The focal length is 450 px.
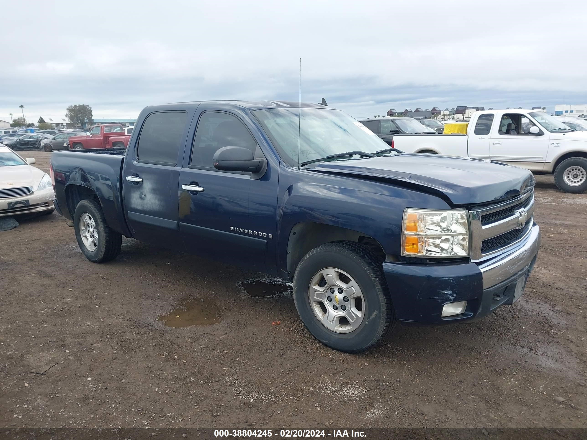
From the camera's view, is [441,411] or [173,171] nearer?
[441,411]

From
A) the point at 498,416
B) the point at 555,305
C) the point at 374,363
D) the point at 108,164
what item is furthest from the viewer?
the point at 108,164

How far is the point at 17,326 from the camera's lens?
3.99 m

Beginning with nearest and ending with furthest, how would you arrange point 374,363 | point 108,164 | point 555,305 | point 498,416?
point 498,416 < point 374,363 < point 555,305 < point 108,164

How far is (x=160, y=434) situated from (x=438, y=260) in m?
1.97

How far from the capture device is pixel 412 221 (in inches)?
113

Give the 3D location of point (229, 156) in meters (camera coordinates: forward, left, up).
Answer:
(3.49, 0.49, 0.49)

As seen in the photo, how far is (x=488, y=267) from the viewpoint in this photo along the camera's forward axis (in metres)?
2.95

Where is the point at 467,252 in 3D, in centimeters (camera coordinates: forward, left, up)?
(290, -111, -21)

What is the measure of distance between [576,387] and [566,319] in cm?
111

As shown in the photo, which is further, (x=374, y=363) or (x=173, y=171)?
(x=173, y=171)

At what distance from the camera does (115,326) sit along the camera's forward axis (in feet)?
13.0

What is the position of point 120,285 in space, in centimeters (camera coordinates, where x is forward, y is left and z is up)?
(498, 189, -72)

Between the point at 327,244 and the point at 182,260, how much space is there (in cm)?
298

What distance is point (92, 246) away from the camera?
5.72 m

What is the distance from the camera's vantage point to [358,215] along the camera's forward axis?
3.07m

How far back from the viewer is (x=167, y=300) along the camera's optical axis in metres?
4.55

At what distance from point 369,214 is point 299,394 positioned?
4.13 ft

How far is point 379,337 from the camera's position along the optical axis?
3.14m

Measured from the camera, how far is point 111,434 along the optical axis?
2568 millimetres

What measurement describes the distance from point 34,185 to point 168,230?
17.3 feet

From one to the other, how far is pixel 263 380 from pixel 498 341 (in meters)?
1.88
